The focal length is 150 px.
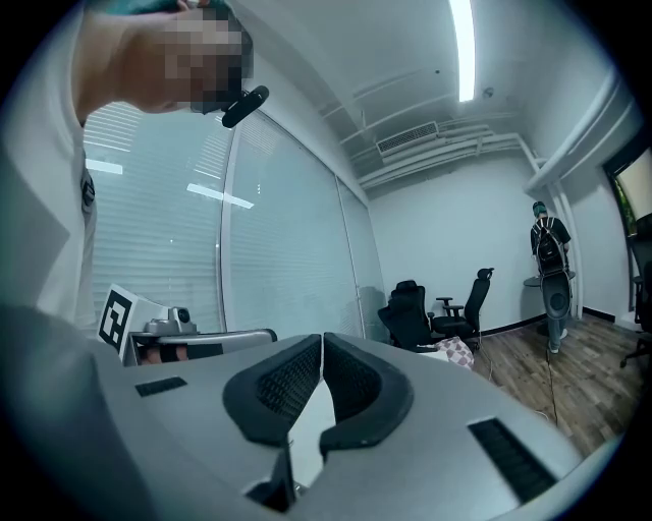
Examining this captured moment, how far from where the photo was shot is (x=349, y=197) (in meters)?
1.818

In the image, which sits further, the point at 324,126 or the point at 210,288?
the point at 324,126

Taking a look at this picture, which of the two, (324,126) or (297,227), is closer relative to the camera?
(297,227)

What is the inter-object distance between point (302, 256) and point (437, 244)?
2.224 meters

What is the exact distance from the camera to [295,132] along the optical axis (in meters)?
1.062

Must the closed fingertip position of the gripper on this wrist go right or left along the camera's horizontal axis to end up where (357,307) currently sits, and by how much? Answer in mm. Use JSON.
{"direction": "right", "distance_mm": 287}

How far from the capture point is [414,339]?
128.2 centimetres

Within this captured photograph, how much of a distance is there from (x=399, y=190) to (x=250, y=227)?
2633mm

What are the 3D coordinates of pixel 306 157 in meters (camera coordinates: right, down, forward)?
(-0.157, -0.826, 1.137)

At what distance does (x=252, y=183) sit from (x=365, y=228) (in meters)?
1.679

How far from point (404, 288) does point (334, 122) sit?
276.4 centimetres

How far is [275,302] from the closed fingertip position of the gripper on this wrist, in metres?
0.575

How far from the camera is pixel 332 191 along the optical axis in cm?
141.1

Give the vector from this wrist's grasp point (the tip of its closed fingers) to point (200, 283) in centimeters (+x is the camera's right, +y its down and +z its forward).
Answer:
(-38.5, 3.1, 29.5)

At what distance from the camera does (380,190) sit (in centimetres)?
259.2

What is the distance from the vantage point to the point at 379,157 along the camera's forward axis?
2.251 metres

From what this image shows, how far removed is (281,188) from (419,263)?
225.4 centimetres

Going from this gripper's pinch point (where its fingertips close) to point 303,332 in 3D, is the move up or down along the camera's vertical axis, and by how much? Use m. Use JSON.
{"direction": "down", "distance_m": 0.321}

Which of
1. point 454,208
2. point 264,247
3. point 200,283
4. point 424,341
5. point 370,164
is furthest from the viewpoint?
point 370,164

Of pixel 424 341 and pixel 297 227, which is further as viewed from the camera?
pixel 424 341

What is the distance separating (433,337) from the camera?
169.3cm

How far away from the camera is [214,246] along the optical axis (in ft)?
1.515

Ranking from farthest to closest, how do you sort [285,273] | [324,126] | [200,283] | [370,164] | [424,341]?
[370,164] → [324,126] → [424,341] → [285,273] → [200,283]

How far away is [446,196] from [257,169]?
267.3 cm

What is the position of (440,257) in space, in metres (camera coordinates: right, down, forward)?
(1.756, 0.017, 2.020)

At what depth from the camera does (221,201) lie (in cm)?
50.5

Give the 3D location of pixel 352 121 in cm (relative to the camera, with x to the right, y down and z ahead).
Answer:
(40.4, -196.6, 178.5)
